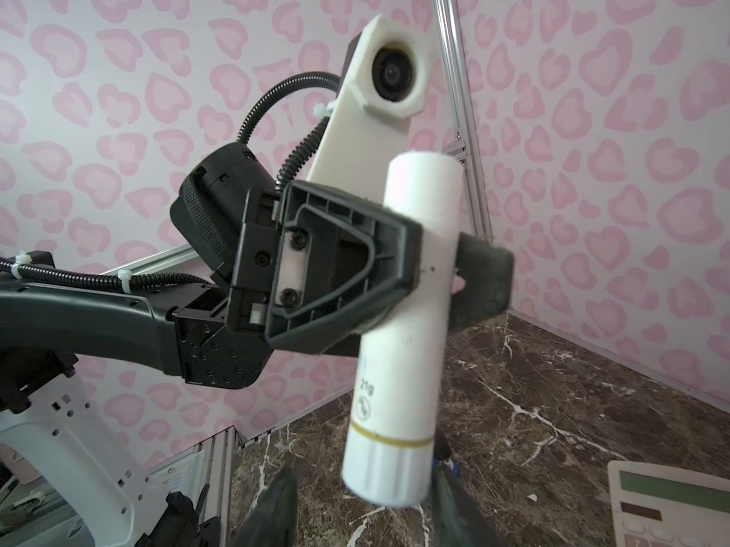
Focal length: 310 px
<question>what's the in-plane offset to the calculator at (682, 514) from the tool tip's line
A) 33.6 centimetres to the right, 26.2 centimetres up
B) 33.6 centimetres to the right, 26.2 centimetres down
C) 33.6 centimetres to the left, 26.2 centimetres down
D) 33.6 centimetres to the left, 26.2 centimetres up</question>
<answer>B</answer>
<question>how much further forward from fingertips to the calculator at (682, 514)
A) 8.0 centimetres
B) 12.2 centimetres
C) 28.5 centimetres
D) 18.7 centimetres</question>
<answer>B</answer>
<question>From the wrist camera view, how far is the white glue stick at (387, 463) from the fingertips (centimetres)?</question>
<answer>1.7 centimetres</answer>
